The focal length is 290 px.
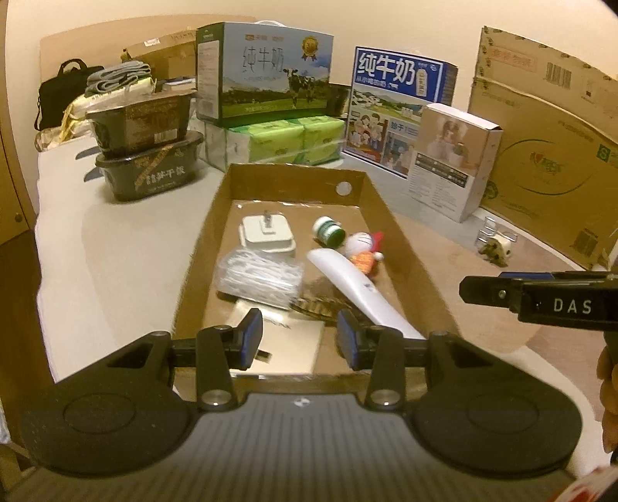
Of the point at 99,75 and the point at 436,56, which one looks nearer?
the point at 99,75

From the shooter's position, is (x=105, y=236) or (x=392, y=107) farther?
(x=392, y=107)

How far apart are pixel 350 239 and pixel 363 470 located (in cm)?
29.3

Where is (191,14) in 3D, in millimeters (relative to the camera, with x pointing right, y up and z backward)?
(-610, 1274, -1124)

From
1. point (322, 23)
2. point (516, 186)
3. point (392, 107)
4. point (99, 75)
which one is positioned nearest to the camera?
point (516, 186)

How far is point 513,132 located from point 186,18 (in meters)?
1.60

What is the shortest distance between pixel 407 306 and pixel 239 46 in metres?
0.47

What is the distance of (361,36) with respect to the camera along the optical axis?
1105mm

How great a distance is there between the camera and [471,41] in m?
0.77

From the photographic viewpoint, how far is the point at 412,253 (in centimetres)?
28.1

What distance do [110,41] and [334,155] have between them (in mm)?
1281

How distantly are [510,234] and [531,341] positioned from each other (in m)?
0.27

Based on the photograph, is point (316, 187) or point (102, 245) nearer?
point (102, 245)

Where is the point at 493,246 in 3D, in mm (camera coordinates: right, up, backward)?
(297, -4, -375)

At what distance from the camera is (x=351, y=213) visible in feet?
1.47

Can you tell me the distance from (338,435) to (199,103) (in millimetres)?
600

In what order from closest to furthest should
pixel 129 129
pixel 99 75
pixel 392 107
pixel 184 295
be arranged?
pixel 184 295 → pixel 129 129 → pixel 392 107 → pixel 99 75

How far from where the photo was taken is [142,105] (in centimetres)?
36.1

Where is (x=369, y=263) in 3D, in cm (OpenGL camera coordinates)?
(7.1, -2.0, -29.3)

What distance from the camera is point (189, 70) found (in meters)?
1.06

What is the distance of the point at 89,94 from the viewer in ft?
2.38

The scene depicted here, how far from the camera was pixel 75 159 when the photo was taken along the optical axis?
59.9 centimetres

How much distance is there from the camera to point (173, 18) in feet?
3.48
